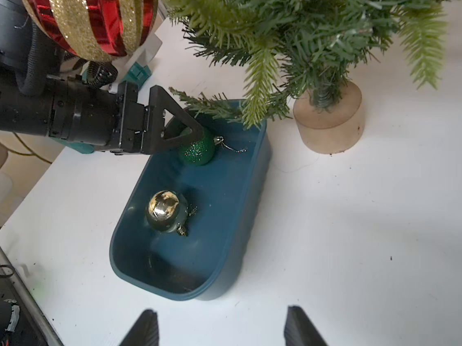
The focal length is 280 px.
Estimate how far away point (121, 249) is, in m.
0.36
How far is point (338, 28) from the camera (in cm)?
14.4
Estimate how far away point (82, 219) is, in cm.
50.9
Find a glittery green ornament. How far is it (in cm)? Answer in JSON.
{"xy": [196, 154], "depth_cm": 41.4}
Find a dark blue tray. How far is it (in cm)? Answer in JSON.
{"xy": [191, 266], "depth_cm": 35.3}
